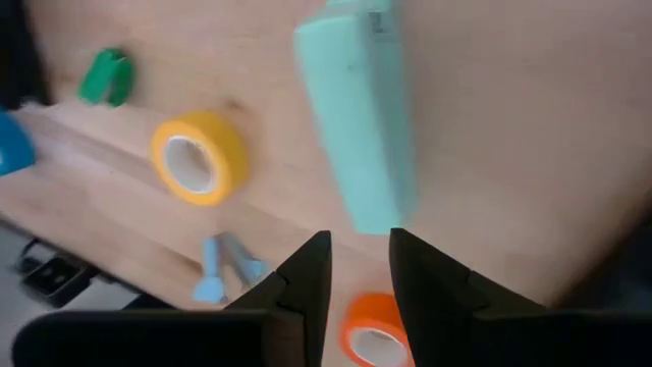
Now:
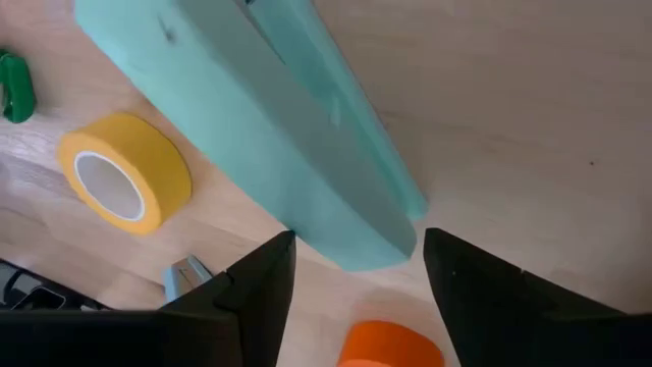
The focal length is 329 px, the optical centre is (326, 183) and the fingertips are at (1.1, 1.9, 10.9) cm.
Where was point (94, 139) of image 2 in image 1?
[192, 126]
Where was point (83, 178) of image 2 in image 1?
[168, 156]
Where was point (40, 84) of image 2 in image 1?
[139, 80]
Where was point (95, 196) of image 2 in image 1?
[172, 170]
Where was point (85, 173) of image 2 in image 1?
[171, 152]
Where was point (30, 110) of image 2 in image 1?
[123, 99]
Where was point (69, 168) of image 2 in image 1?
[160, 147]
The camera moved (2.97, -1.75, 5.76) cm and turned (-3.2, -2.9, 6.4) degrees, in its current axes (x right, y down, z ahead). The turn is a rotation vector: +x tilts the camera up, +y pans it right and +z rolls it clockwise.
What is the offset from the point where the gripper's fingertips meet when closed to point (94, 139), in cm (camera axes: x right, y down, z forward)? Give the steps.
Match in image 1: (192, 126)
Lens distortion: small
Corrected for the turn = (192, 126) rotated by (3.2, 2.9, -6.4) degrees = (203, 123)
Parallax in x = 203 - 94 = 109 px
Pixels from centre = 203 - 326 = -123 px
Depth = (focal length * move right - pixels from centre * move ahead) / parallax = (329 * 2.97 - (-123) * 5.76) / 109 = (977.13 - (-708.48)) / 109 = 1685.61 / 109 = 15.5 cm
Right of the camera = (x - centre x) * depth / focal length = (94 - 326) * 15.5 / 329 = -10.9 cm
Down from the camera = (y - centre y) * depth / focal length = (139 - 183) * 15.5 / 329 = -2.1 cm
From the fingertips = (right, down, depth) - fingertips = (-10.9, -2.1, 15.5) - (1.1, 1.9, 10.9) = (-12.0, -4.0, 4.6) cm
Between the fingers? no
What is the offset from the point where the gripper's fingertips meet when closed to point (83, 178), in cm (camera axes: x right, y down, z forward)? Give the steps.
Match in image 1: (168, 156)
Lens distortion: small
Corrected for the turn = (168, 156) rotated by (3.2, 2.9, -6.4) degrees = (184, 155)
Parallax in x = 184 - 83 = 101 px
Pixels from centre = 184 - 326 = -142 px
Depth = (focal length * move right - pixels from centre * move ahead) / parallax = (329 * 2.97 - (-142) * 5.76) / 101 = (977.13 - (-817.92)) / 101 = 1795.05 / 101 = 17.8 cm
Right of the camera ≈ -13.4 cm
Down from the camera ≈ -0.3 cm
From the fingertips = (right, down, depth) - fingertips = (-13.4, -0.3, 17.8) - (1.1, 1.9, 10.9) = (-14.5, -2.2, 6.9) cm
Between the fingers? no
